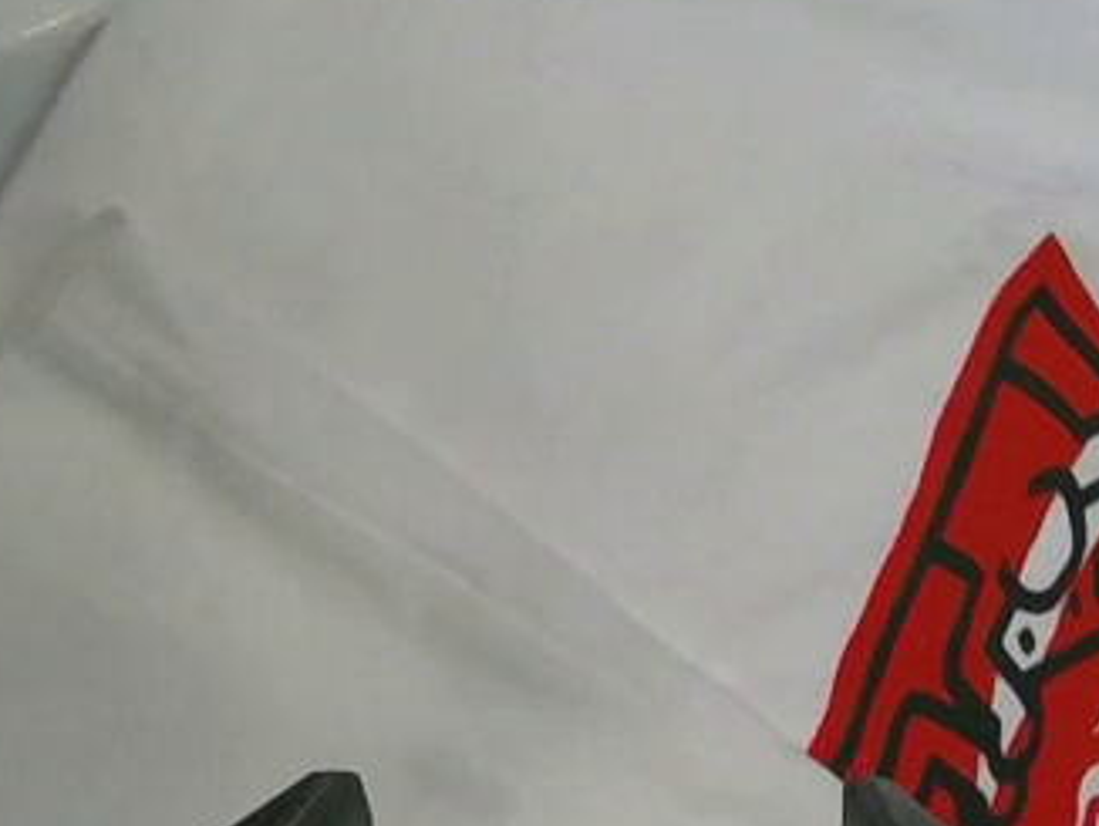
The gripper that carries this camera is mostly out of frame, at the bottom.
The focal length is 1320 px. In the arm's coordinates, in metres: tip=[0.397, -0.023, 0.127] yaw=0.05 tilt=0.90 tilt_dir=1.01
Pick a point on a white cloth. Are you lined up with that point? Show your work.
White cloth: pixel (632, 112)
Going straight down, the gripper lands at: (232, 632)
Gap right in the picture ≈ 0.090 m
Gap up in the picture ≈ 0.105 m
Picture right, in the arm's axes = (cos(yaw), sin(yaw)) = (cos(0.05), sin(0.05)) = (0.999, 0.050)
Picture up, in the arm's axes = (-sin(yaw), cos(yaw)) = (-0.050, 0.999)
Move = gap right × picture right + gap up × picture up = 0.090 × (0.999, 0.050) + 0.105 × (-0.050, 0.999) = (0.085, 0.109) m
Target = tip + move = (0.397, -0.023) + (0.085, 0.109) = (0.482, 0.086) m
Length of the move = √(0.085² + 0.109²) = 0.138 m
Lined up (within 0.02 m)? 0.138 ≥ 0.02, so no
